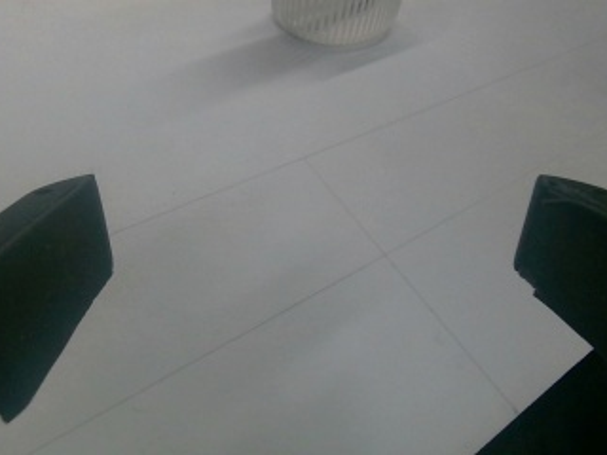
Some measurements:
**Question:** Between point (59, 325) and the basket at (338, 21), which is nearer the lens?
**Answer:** Of the basket at (338, 21) and point (59, 325), the one in front from the camera's view is point (59, 325).

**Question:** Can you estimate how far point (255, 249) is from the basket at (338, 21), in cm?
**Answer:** The basket at (338, 21) and point (255, 249) are 23.0 centimeters apart.

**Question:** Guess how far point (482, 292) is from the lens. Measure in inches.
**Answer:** The camera sees point (482, 292) at a depth of 9.9 inches.

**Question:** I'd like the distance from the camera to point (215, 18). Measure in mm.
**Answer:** From the lens, point (215, 18) is about 388 millimeters away.

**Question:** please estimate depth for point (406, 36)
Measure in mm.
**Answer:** Point (406, 36) sits 407 millimeters from the camera.

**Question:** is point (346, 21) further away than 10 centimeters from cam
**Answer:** Yes

